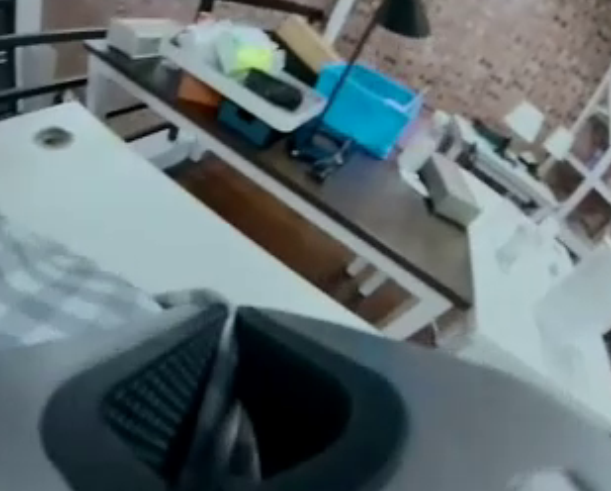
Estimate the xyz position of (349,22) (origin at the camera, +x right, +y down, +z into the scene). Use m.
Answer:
(0.460, -1.823, 2.105)

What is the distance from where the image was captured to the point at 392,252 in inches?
23.29

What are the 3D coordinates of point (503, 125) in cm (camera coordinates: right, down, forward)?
(163.3, -84.7, 216.0)

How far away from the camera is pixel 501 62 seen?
191.8 cm

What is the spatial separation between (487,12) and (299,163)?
2359 mm

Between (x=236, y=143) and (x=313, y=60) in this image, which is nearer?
(x=236, y=143)

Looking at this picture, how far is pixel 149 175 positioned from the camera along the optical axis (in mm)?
398

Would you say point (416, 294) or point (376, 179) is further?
point (376, 179)

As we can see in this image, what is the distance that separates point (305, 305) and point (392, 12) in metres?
0.559

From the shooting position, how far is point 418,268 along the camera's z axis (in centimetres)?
59.1

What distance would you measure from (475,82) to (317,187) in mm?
2279

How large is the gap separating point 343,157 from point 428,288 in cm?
33.7

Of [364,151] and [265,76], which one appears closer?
[265,76]

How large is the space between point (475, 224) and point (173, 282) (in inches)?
31.06

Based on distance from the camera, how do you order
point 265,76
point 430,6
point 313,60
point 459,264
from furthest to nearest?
point 430,6 → point 313,60 → point 459,264 → point 265,76

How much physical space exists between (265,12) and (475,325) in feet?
9.687

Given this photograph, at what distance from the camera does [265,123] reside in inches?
22.30

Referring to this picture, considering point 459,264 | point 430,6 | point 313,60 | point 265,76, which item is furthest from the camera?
point 430,6

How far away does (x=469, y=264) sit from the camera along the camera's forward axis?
679 millimetres

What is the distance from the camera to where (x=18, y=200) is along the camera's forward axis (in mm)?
263

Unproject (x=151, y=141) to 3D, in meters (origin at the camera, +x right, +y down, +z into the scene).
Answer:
(-0.828, -0.540, 1.397)

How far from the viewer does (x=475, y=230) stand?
796 millimetres

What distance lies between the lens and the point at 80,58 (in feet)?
10.899
